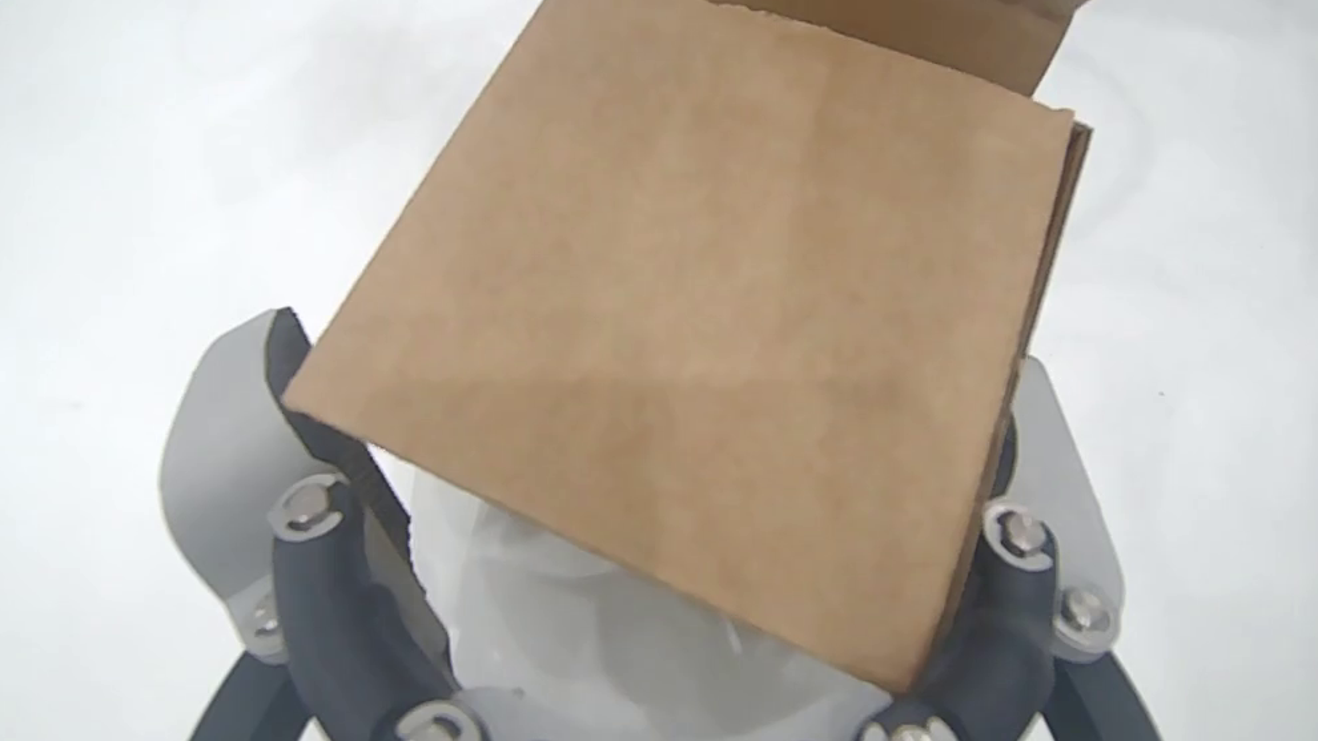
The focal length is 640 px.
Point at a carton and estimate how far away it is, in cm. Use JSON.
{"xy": [719, 322], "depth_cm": 8.1}
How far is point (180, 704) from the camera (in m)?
0.136
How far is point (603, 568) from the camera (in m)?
0.145
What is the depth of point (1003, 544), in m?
0.077
